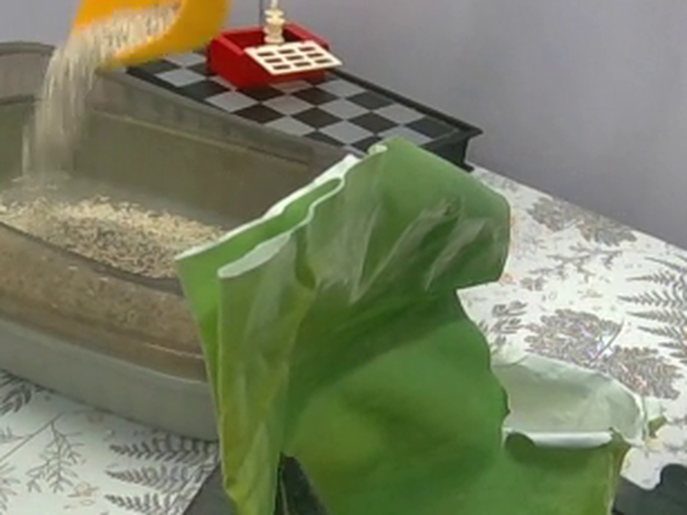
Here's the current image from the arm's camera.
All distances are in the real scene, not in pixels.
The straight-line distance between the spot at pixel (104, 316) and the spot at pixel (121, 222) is 22 cm.
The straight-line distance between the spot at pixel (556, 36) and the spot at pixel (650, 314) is 28 cm.
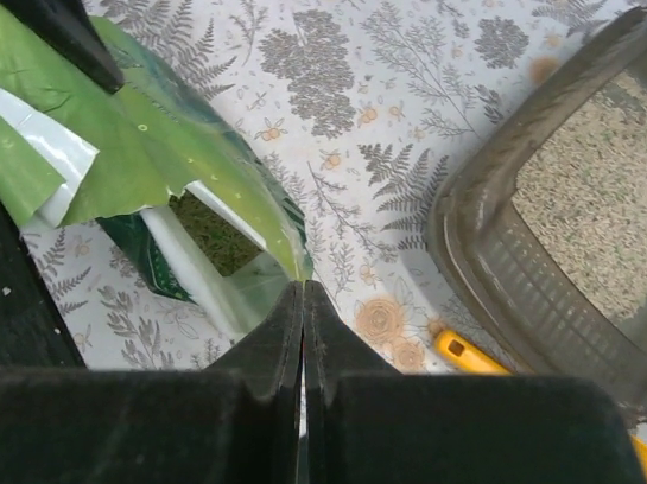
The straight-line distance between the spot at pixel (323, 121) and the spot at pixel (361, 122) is 4 cm.
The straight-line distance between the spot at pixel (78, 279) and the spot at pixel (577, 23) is 57 cm.
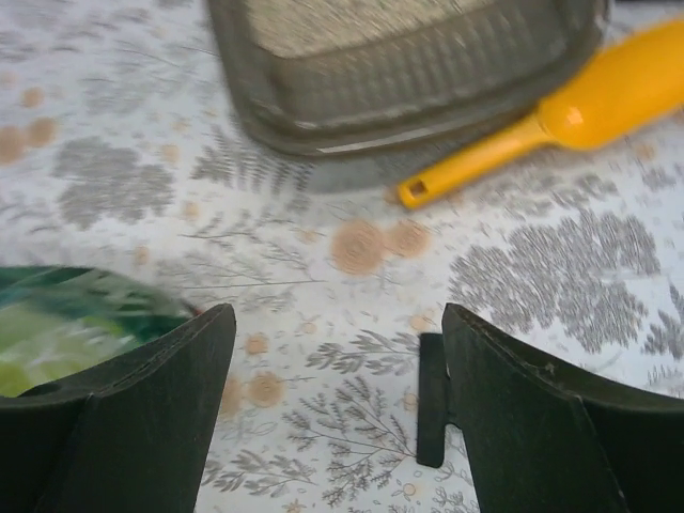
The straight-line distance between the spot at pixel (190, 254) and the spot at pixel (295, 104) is 17 cm.
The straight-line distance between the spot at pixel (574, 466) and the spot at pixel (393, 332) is 27 cm.
